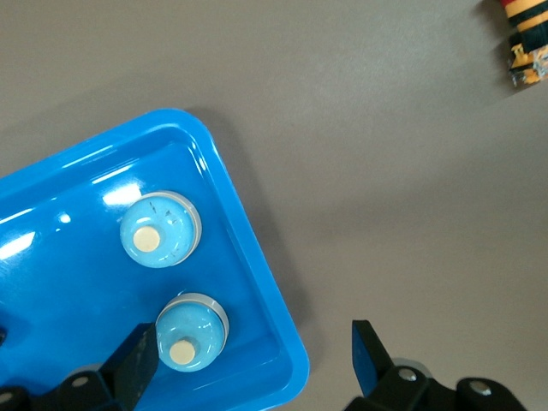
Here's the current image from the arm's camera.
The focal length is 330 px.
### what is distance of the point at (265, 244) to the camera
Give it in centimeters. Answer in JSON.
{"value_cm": 29.6}

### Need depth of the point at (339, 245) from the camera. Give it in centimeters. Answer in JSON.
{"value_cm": 29.6}

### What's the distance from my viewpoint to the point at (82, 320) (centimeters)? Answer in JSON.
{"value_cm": 30.7}

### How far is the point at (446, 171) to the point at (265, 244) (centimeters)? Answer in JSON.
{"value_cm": 17.0}

